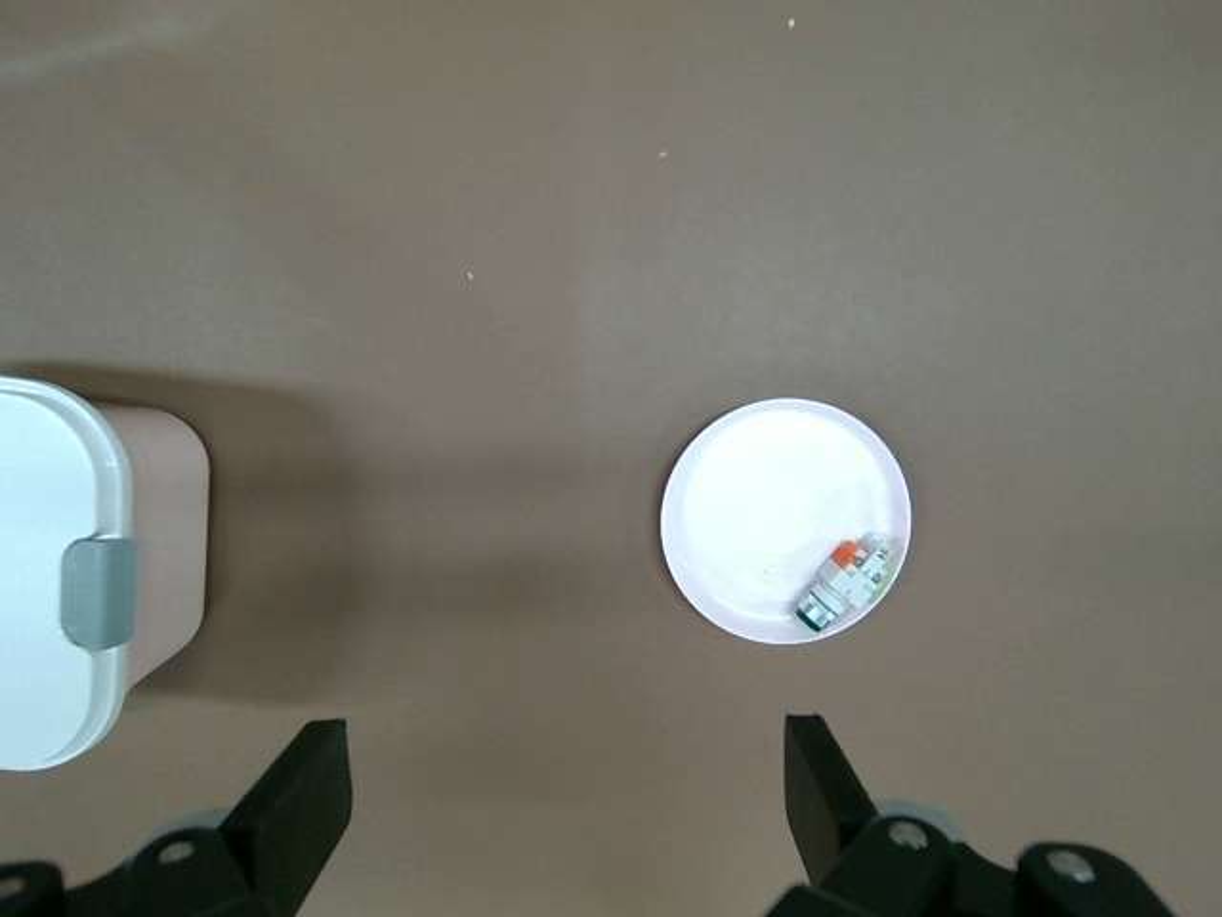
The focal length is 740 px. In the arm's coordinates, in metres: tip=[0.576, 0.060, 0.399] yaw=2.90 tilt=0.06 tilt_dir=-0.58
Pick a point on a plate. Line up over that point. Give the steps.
Plate: pixel (787, 478)
Spot straight below the gripper: (628, 489)
Gap right in the picture: about 0.120 m
Gap up in the picture: about 0.007 m
Picture right, in the arm's axes = (cos(yaw), sin(yaw)) = (cos(2.90), sin(2.90)) = (-0.971, 0.239)
Picture up, in the arm's axes = (-sin(yaw), cos(yaw)) = (-0.239, -0.971)
Move = gap right * picture right + gap up * picture up = 0.120 * (-0.971, 0.239) + 0.007 * (-0.239, -0.971) = (-0.118, 0.022) m
New position = tip + move = (0.576, 0.060) + (-0.118, 0.022) = (0.458, 0.082) m
Distance to move = sqrt((-0.118)^2 + 0.022^2) = 0.120 m
Lined up already (within 0.02 m)? 0.120 >= 0.02, so no
